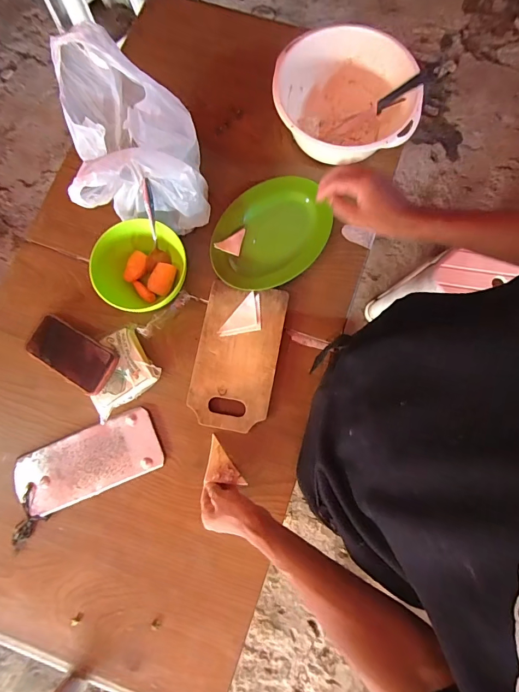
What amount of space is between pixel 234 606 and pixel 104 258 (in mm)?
593

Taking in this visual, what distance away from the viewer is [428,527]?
0.24 m

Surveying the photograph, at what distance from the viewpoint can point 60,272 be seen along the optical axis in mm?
707

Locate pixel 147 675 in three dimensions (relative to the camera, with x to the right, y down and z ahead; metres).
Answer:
(-0.169, 0.499, 0.592)

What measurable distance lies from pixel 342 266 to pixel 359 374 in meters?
0.35

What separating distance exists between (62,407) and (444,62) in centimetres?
206.2

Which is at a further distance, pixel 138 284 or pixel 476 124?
pixel 476 124

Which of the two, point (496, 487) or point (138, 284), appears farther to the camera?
point (138, 284)

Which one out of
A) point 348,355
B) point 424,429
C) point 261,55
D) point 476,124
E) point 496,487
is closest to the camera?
point 496,487

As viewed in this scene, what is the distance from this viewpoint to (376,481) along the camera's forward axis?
0.32 metres

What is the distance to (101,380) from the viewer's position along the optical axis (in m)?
0.62

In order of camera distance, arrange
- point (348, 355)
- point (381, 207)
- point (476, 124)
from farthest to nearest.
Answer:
point (476, 124), point (381, 207), point (348, 355)

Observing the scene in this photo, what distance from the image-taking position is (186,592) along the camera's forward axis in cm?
61.1

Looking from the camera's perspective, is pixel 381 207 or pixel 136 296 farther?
pixel 136 296

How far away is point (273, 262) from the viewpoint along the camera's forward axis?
68.9 centimetres

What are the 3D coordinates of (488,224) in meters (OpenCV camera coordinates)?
(0.266, -0.142, 0.436)

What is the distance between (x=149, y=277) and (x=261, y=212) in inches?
9.18

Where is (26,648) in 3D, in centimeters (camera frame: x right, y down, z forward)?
(-36.5, 47.3, 61.2)

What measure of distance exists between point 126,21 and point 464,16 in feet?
5.25

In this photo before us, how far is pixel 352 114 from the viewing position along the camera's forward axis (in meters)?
0.73

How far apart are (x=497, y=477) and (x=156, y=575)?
58.7cm

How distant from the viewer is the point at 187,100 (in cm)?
74.6

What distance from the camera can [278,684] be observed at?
1.25 m
